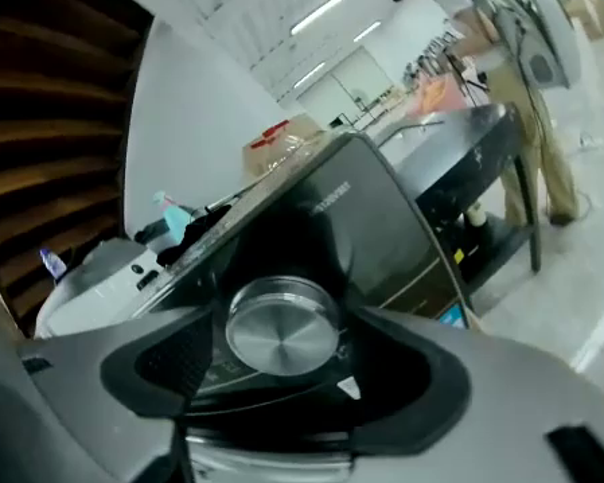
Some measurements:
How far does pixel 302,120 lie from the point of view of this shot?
Around 1.304 m.
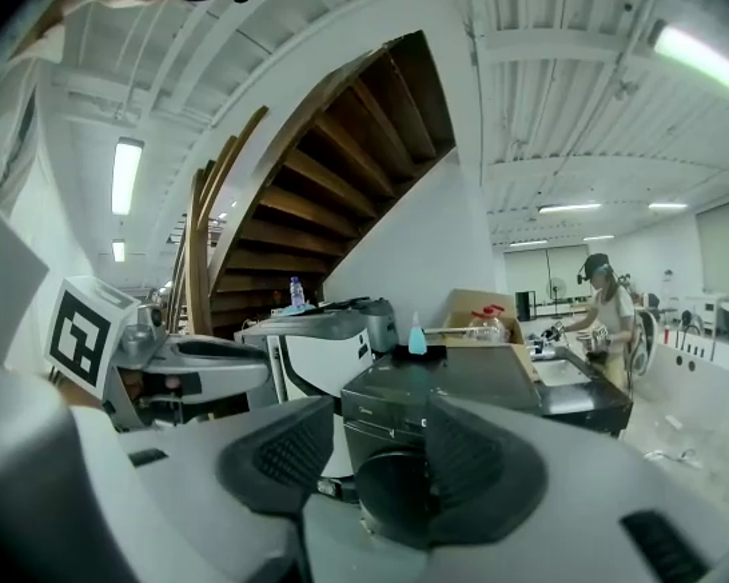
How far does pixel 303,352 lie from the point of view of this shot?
Around 0.873 m.
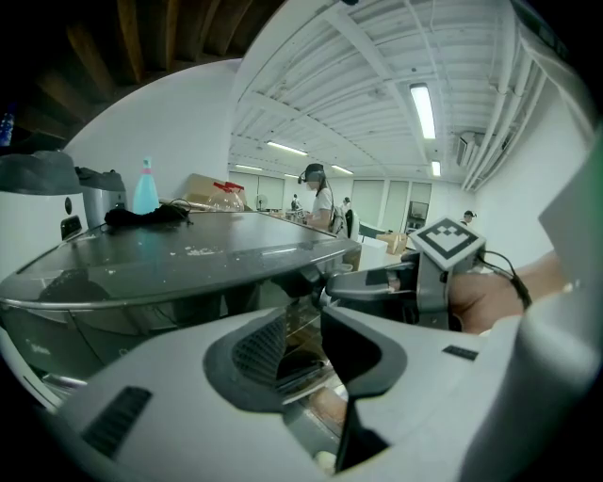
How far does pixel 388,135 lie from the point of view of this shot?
Around 2.399 m.
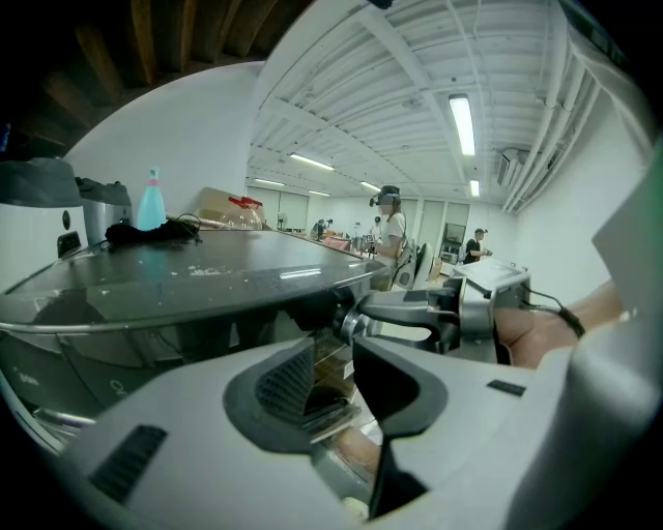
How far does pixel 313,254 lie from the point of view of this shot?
Around 0.285 m.
